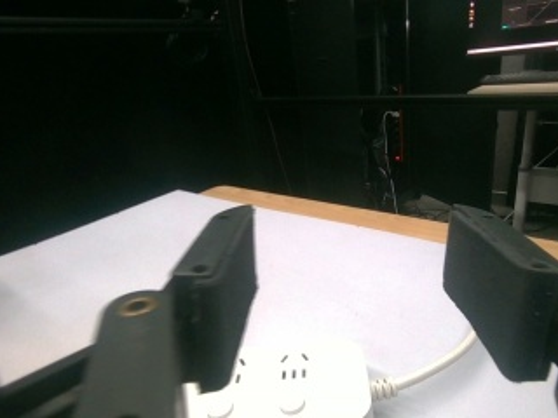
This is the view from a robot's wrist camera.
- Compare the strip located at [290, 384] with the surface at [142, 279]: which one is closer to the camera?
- The strip located at [290, 384]
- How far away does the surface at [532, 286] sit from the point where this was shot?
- 66 millimetres
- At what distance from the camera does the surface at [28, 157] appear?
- 971 millimetres
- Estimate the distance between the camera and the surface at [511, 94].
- 984 millimetres
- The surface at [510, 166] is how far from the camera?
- 1812 millimetres
